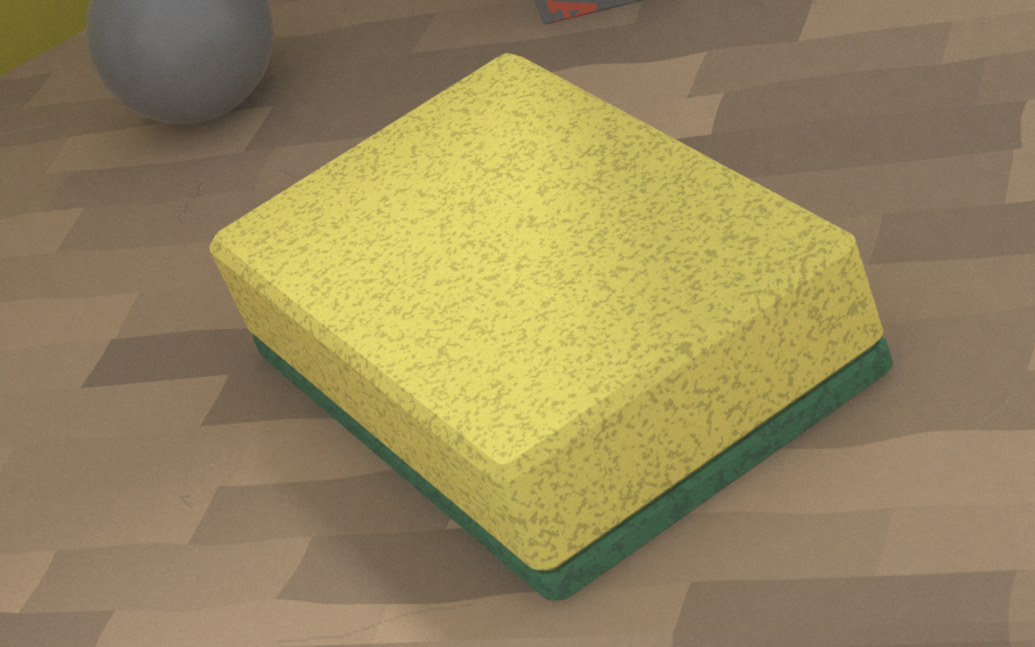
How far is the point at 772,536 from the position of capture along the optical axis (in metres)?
0.41

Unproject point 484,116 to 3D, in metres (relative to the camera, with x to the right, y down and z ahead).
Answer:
(-0.006, -0.040, 0.490)

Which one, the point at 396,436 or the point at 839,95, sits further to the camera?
the point at 839,95

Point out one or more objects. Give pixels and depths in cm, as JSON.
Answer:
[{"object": "sponge", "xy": [553, 316], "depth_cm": 42.9}]

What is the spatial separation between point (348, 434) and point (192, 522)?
0.03 metres

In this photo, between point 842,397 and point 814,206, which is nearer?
point 842,397

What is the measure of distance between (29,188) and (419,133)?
0.14 meters

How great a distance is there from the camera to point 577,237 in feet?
1.46

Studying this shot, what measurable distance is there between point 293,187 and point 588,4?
10.7 centimetres

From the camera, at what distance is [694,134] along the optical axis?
1.694 feet

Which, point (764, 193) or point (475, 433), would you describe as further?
point (764, 193)

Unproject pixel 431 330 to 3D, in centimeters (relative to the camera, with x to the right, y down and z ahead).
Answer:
(-1.5, 0.1, 43.7)

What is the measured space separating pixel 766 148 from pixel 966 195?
0.05 m

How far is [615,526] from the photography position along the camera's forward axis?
41.7 cm

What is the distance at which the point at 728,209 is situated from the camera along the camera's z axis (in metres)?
0.44

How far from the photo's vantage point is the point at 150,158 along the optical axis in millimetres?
584

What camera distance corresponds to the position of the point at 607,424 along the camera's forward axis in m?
0.41

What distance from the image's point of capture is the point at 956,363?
0.43m
